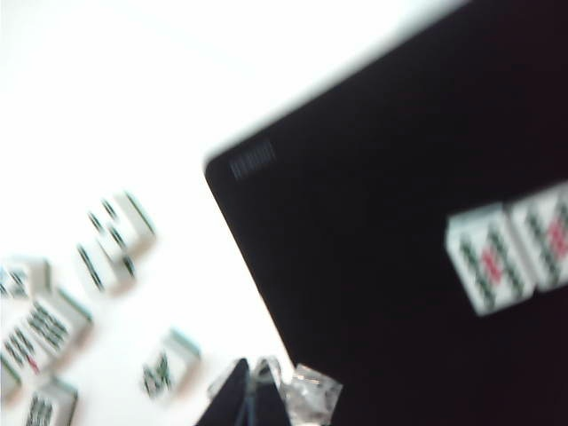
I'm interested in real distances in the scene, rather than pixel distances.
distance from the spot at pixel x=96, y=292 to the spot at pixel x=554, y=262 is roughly 34.2 cm
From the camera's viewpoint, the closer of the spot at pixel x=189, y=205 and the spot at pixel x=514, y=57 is the spot at pixel x=514, y=57.
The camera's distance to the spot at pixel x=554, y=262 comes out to 22.3 cm.
